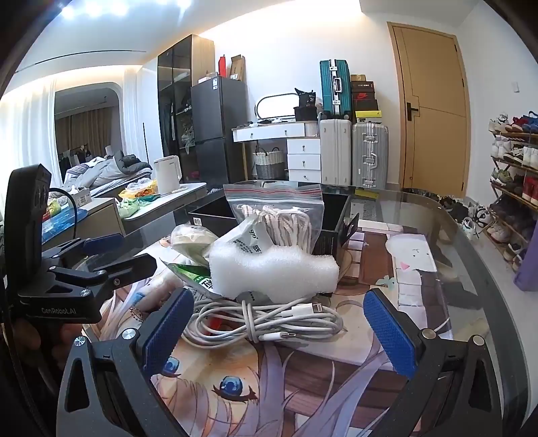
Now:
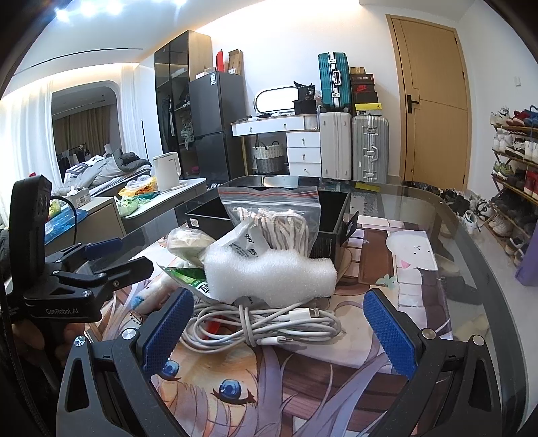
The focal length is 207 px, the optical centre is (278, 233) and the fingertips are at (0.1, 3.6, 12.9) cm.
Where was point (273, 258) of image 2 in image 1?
[276, 254]
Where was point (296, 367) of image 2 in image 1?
[297, 364]
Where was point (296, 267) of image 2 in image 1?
[299, 262]
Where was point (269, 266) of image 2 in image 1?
[273, 261]
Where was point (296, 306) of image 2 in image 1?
[299, 302]
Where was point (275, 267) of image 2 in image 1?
[279, 262]
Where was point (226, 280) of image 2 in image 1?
[230, 275]
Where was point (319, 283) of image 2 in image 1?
[321, 279]
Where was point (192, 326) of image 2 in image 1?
[193, 322]
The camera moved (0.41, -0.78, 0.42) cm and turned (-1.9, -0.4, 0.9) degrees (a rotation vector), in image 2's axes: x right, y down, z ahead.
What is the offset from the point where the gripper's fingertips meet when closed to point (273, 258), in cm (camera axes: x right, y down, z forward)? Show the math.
Match in image 1: (276, 254)
Lens distortion: small
With the camera's turn undone = (276, 254) rotated by (1.9, 0.4, -0.9) degrees = (278, 247)
Parallax in y = 247 - 258 = -11 px
Pixels from centre = 247 - 233 = 14 px
Depth = (focal length · move down - pixels from centre · move ahead) / parallax = (207 · (-0.78) - 14 · 0.42) / (-11) = (-161.46 - 5.88) / (-11) = -167.34 / (-11) = 15.2 cm
Right of the camera = (x - centre x) · depth / focal length = (273 - 278) · 15.2 / 207 = -0.4 cm
Down from the camera = (y - centre y) · depth / focal length = (258 - 233) · 15.2 / 207 = 1.8 cm
From the fingertips = (right, down, depth) - fingertips = (-0.4, 1.8, 15.2) - (0.1, 3.6, 12.9) = (-0.5, -1.8, 2.3) cm
Is that point where the fingertips would close? no
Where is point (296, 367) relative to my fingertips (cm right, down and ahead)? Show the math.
Match in image 1: (297, 364)
Lens distortion: too large to triangulate
Depth ≈ 14.1 cm
Right of the camera ≈ 1.4 cm
Down from the camera ≈ 10.8 cm
From the fingertips = (right, down, depth) - fingertips = (1.4, 10.8, 14.1) - (0.1, 3.6, 12.9) = (1.3, 7.2, 1.2) cm
Is that point where the fingertips would close? no
